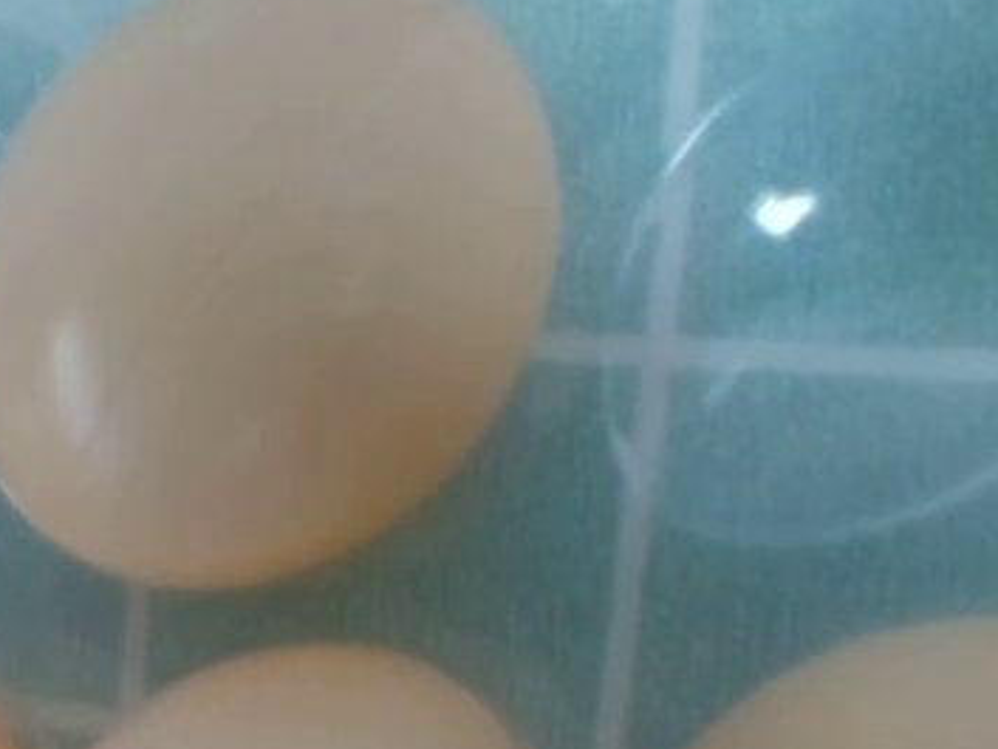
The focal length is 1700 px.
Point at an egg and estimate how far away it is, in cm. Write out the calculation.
Location: (264, 250)
Opposite edges: (12, 499), (508, 45)
Span in pixels = √((508 − 12)² + (499 − 45)²) = 672 px
Physical span ≈ 5.2 cm
Depth = focal length × physical span / span in pixels = 1700 × 5.2 / 672 = 13.2 cm
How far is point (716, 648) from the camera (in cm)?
15.1
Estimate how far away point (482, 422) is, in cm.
13.4
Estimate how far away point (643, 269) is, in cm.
15.0
